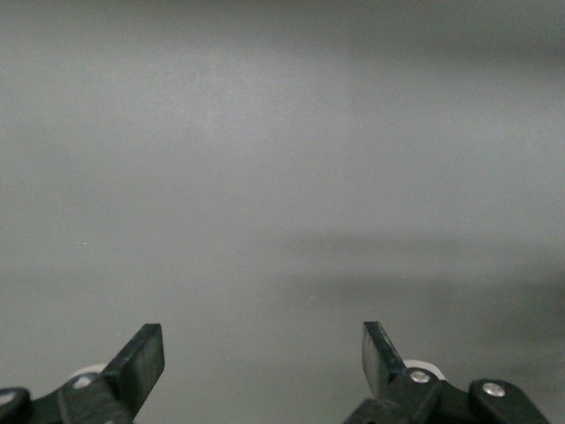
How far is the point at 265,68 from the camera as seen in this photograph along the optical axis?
51.6 cm

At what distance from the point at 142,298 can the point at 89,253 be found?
0.379 feet

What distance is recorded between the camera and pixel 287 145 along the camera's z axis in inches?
21.14

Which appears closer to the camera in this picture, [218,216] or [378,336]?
[378,336]

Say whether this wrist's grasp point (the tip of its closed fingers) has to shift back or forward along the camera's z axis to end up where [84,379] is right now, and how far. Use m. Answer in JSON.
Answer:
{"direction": "back", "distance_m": 0.058}

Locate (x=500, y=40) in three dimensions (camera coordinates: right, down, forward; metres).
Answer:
(0.320, -0.261, 0.504)

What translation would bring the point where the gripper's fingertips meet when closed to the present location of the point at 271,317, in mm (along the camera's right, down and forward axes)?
(-13, 113, 426)

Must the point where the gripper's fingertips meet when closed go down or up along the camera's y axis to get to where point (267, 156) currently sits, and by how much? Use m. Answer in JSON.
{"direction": "up", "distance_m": 0.155}

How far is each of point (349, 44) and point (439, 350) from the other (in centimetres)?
52.9

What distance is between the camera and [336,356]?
0.602 metres

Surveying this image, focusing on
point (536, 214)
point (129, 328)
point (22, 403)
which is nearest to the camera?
point (22, 403)

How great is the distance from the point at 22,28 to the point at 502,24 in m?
0.714

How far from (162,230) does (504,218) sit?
0.560m

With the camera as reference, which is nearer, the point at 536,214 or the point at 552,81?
the point at 552,81

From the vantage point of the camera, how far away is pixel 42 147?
54.3 cm

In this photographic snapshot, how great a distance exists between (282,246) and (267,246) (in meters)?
0.026

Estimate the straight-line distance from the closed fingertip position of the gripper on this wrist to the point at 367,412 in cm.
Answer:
8.8

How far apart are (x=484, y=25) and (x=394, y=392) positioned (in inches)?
22.99

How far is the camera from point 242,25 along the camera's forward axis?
0.506m

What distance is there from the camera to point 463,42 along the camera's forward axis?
0.506 meters

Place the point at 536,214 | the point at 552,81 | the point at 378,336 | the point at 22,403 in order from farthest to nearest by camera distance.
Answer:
the point at 536,214, the point at 552,81, the point at 378,336, the point at 22,403

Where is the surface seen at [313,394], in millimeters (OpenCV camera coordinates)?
(52, 323, 616)

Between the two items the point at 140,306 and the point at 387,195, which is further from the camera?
the point at 140,306

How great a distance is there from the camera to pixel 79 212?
22.09 inches

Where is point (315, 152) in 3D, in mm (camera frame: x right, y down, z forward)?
(48, -100, 538)

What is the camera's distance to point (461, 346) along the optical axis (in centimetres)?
59.5

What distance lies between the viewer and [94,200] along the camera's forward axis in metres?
0.557
